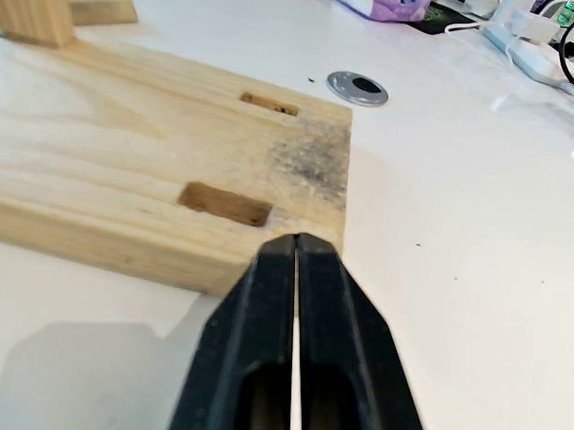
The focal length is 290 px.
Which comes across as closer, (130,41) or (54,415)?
(54,415)

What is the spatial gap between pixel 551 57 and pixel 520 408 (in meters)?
0.583

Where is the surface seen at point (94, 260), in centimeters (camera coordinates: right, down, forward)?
(-7.4, 1.7, 10.9)

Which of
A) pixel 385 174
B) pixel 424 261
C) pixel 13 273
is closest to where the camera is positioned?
pixel 13 273

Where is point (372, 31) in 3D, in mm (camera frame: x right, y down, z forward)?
(120, -256, 415)

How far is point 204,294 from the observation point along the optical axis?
113 mm

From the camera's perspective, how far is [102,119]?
134 mm

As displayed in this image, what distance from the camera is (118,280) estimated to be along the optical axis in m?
0.111

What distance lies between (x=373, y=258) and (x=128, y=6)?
28.4cm

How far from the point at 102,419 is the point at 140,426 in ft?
0.038

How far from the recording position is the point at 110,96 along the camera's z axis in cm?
14.7

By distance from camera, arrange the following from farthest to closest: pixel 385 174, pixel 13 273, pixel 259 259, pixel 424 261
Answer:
1. pixel 385 174
2. pixel 424 261
3. pixel 13 273
4. pixel 259 259

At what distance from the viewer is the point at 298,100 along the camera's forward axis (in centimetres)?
18.2

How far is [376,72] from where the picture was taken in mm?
312

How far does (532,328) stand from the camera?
5.34 inches

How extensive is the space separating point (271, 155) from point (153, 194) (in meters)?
0.057

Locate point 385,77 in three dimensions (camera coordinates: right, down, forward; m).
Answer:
(0.104, -0.144, 0.310)

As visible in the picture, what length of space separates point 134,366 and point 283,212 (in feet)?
0.249

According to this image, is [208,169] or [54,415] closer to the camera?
[54,415]

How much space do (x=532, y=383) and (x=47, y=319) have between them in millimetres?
192

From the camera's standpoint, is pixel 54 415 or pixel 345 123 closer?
pixel 54 415

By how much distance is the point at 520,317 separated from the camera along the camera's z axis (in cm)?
13.9

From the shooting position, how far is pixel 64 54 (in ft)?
0.544
